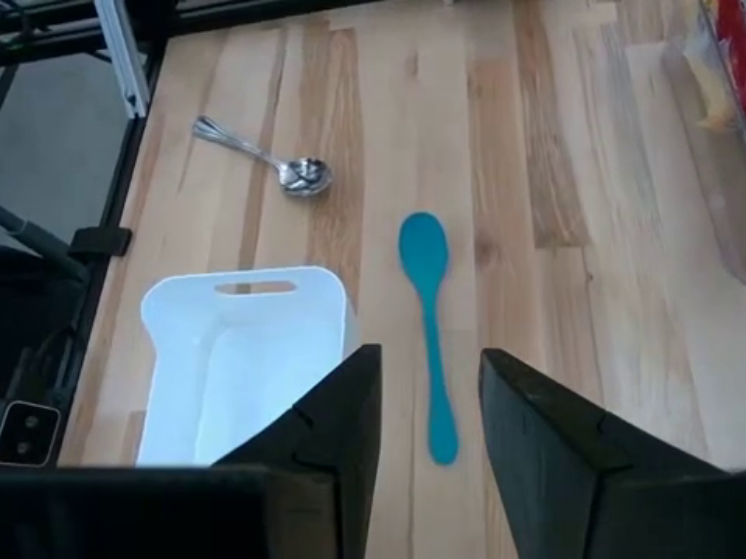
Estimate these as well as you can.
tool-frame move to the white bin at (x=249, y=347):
Left by 4.5 inches, then down by 5.0 inches, then forward by 9.7 inches
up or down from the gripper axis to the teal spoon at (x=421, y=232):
Down
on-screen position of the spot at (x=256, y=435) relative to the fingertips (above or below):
Below
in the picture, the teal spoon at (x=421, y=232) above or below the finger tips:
Above
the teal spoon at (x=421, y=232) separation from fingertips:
10.8 inches
